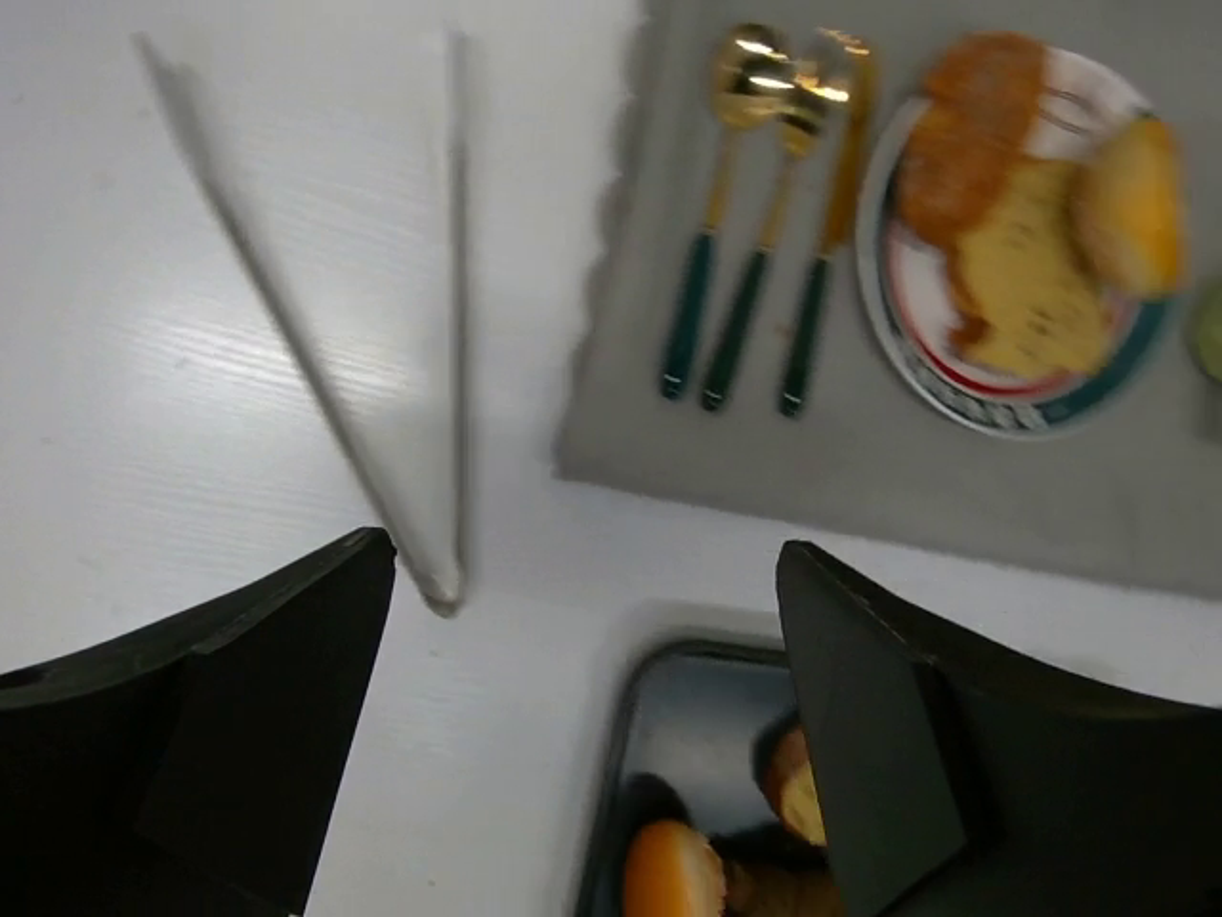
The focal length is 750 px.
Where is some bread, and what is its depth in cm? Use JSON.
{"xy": [787, 788], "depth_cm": 39.8}
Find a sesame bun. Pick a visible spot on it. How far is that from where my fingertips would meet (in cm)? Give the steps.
Where the fingertips would meet: at (580, 549), depth: about 14.9 cm
Sesame bun: at (673, 870), depth: about 36.8 cm
Forward = object depth - fingertip depth = 36.8 - 14.9 = 21.9 cm
Right of the fingertips: about 3.7 cm
Down from the fingertips: about 18.3 cm
Distance = sqrt(forward^2 + right^2 + down^2) = sqrt(21.9^2 + 3.7^2 + 18.3^2) = 28.8 cm
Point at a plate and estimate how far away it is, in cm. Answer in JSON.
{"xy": [1089, 104], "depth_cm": 39.0}
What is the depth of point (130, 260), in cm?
32.0
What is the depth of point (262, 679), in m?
0.098
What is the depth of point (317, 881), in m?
0.370
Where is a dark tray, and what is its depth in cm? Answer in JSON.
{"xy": [701, 702], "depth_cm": 40.6}
